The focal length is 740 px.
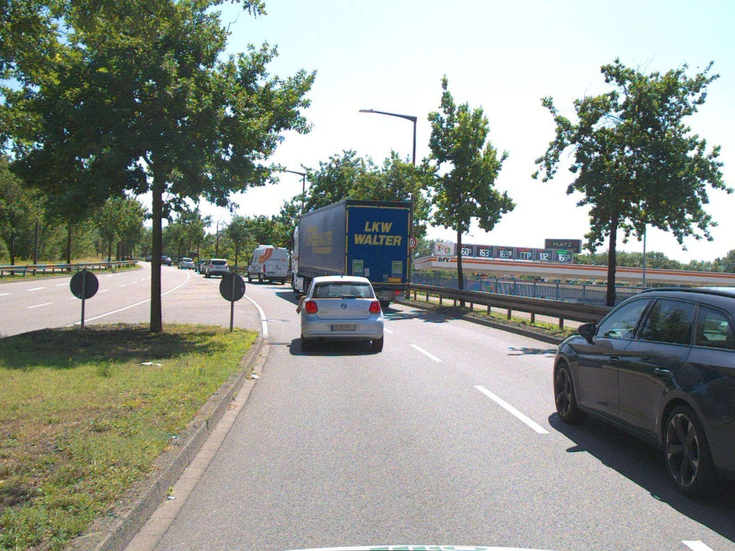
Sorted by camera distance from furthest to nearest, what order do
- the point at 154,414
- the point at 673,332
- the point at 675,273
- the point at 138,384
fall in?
1. the point at 675,273
2. the point at 138,384
3. the point at 154,414
4. the point at 673,332

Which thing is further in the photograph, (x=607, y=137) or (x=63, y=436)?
(x=607, y=137)

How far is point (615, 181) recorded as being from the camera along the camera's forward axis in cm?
1636

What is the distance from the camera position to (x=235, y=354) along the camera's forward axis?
12.6m

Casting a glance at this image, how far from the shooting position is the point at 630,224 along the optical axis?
1878 cm

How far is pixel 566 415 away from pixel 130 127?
11662 millimetres

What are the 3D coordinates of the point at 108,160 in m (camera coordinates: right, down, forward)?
(-4.55, -1.92, 13.17)

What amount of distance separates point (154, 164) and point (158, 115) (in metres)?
1.30

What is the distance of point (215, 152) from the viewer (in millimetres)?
14710

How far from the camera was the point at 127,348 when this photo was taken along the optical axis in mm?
14011

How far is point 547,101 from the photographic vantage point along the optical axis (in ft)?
57.4

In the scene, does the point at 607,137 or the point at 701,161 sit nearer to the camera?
the point at 701,161

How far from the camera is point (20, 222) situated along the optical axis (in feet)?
161

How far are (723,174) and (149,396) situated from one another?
12.1m

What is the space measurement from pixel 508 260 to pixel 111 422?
55717 mm

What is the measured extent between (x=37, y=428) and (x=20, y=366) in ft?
16.4

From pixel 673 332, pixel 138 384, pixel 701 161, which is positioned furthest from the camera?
pixel 701 161

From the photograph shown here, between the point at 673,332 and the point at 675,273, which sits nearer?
the point at 673,332

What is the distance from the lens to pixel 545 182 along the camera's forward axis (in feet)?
58.3

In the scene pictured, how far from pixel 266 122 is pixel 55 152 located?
4278mm

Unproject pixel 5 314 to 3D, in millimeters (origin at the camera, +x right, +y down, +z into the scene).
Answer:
(-11464, 1170, 23885)

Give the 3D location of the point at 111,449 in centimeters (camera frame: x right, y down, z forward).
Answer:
(-191, 124, 561)

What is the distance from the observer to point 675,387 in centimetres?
552
